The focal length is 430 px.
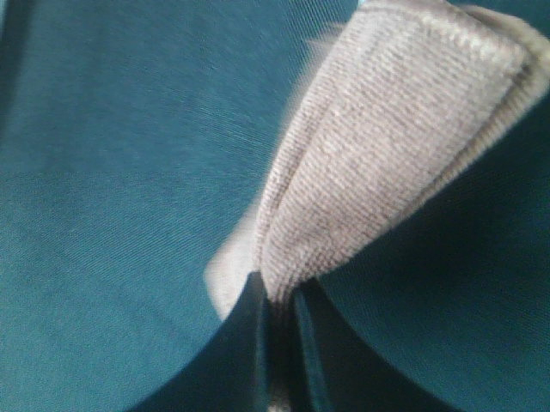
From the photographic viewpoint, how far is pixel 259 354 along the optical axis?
78 millimetres

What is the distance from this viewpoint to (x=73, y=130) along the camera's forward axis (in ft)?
1.15

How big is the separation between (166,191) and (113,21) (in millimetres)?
141

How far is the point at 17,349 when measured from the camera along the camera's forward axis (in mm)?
373

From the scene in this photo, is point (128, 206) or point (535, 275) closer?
point (535, 275)

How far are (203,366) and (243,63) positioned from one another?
23.0cm

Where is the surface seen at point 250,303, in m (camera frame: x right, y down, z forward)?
(-0.005, 0.025, 0.096)

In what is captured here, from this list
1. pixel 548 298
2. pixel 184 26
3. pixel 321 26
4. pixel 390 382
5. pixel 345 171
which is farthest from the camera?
pixel 184 26

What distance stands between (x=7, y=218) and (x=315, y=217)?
0.37 m

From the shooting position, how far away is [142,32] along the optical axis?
12.48 inches

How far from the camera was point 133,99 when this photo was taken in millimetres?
320

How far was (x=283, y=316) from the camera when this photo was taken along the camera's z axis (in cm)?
10.1

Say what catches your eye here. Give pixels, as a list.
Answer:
- towel (378, 146)

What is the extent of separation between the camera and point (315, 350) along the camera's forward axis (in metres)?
0.08

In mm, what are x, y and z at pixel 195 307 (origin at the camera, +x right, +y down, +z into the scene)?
(-54, 79, 291)

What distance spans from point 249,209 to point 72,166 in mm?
169

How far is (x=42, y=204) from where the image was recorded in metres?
0.36

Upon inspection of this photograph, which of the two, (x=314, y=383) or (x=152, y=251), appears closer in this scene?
(x=314, y=383)
